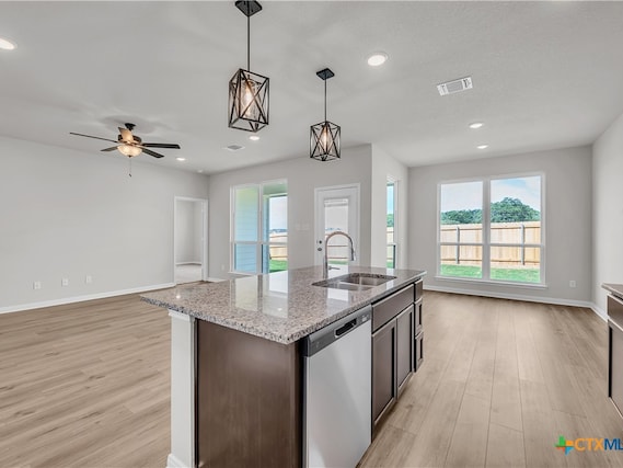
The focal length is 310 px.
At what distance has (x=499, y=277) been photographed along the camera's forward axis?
5923 millimetres

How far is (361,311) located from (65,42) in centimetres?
292

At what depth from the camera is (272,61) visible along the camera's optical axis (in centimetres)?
257

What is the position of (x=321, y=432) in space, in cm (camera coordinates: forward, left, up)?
(129, -4, -83)

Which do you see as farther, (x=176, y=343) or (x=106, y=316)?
(x=106, y=316)

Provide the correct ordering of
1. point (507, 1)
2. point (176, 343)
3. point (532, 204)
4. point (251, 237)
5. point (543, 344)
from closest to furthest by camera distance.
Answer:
point (176, 343)
point (507, 1)
point (543, 344)
point (532, 204)
point (251, 237)

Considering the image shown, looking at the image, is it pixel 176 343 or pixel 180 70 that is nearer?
pixel 176 343

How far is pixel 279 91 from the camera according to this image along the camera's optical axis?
3122 millimetres

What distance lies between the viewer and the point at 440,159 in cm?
609

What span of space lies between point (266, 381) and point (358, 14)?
2.26 meters

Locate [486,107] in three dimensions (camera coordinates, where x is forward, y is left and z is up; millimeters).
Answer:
(3614, -2002, 1448)

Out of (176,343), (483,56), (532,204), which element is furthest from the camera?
(532,204)

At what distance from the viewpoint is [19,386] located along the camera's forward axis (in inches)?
91.4

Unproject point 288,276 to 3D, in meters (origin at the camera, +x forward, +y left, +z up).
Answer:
(2.41, 0.19, -0.34)

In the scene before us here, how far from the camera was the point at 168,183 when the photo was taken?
21.7 ft

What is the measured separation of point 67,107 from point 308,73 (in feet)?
9.45

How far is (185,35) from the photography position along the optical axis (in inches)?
87.4

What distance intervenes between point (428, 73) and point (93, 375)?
3960 millimetres

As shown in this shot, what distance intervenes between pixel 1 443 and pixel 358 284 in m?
2.49

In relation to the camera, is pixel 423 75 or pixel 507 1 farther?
pixel 423 75

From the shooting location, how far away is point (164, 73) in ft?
9.06

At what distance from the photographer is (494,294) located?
5.95 m

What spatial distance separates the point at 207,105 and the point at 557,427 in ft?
13.6
